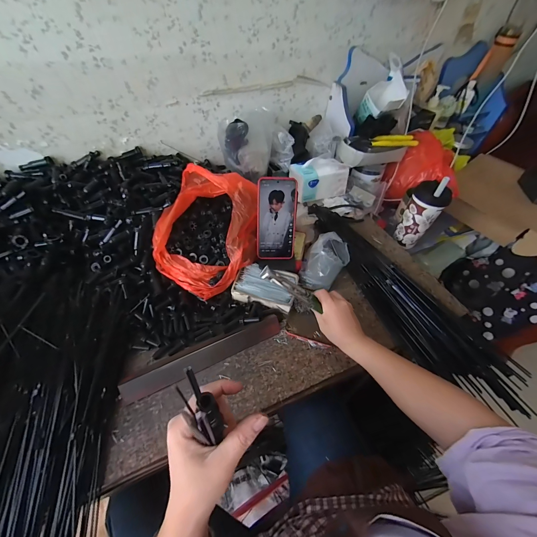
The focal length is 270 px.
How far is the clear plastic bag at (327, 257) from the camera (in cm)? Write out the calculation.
Edge pixels: (340, 238), (305, 287)
True span across the line of sight ≈ 13.4 cm
Apparent span = √((340 − 305)² + (287 − 238)²) = 60 px
Distance = focal length × true span / apparent span = 270 × 13.4 / 60 = 60.3 cm
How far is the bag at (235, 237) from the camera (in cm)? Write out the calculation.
Edge pixels: (204, 168), (204, 300)
True span across the line of sight ≈ 27.1 cm
Apparent span = 300 − 168 = 132 px
Distance = focal length × true span / apparent span = 270 × 27.1 / 132 = 55.4 cm
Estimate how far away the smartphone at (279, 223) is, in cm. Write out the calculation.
Edge pixels: (277, 177), (276, 259)
True span across the line of sight ≈ 16.8 cm
Apparent span = √((277 − 276)² + (259 − 177)²) = 82 px
Distance = focal length × true span / apparent span = 270 × 16.8 / 82 = 55.3 cm
